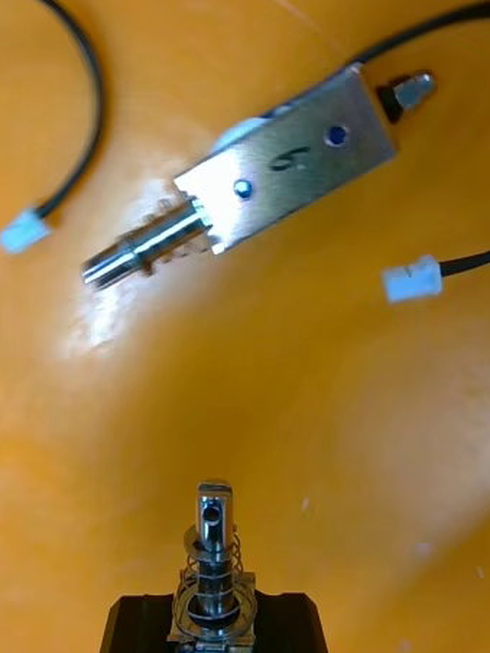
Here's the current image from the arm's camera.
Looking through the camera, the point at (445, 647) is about 0.129m away.
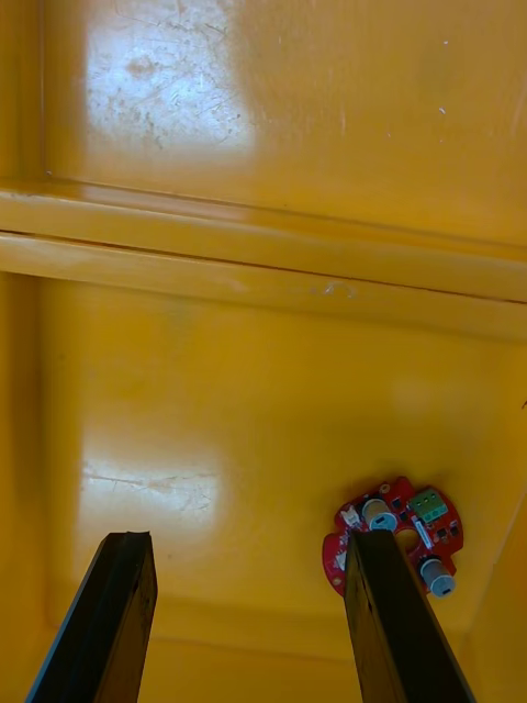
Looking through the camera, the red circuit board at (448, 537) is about 0.272m away.
